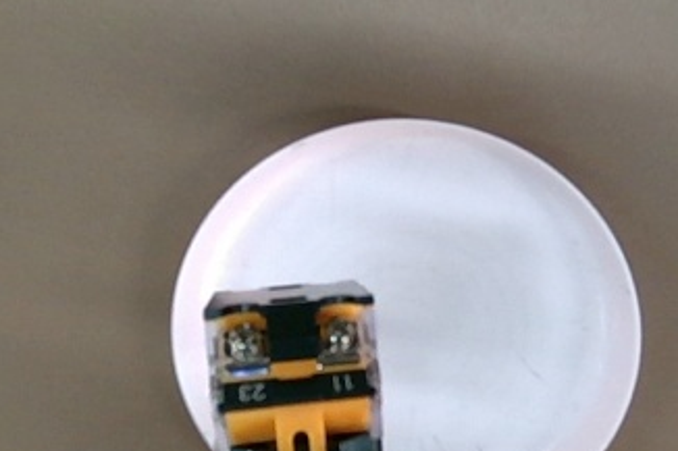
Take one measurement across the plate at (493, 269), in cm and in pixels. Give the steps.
Real span ~ 18.0 cm
Edge pixels: (205, 218), (620, 421)
Span in the image = sqrt((620 - 205)**2 + (421 - 218)**2) = 462 px
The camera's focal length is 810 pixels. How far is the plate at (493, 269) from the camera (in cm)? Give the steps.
Distance from the camera = focal length * real span / span in the image = 810 * 18.0 / 462 = 31.6 cm
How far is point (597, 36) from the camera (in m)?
0.289
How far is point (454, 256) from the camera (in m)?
0.314
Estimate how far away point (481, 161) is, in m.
0.298
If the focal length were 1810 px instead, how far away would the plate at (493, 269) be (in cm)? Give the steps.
Distance from the camera = focal length * real span / span in the image = 1810 * 18.0 / 462 = 70.5 cm
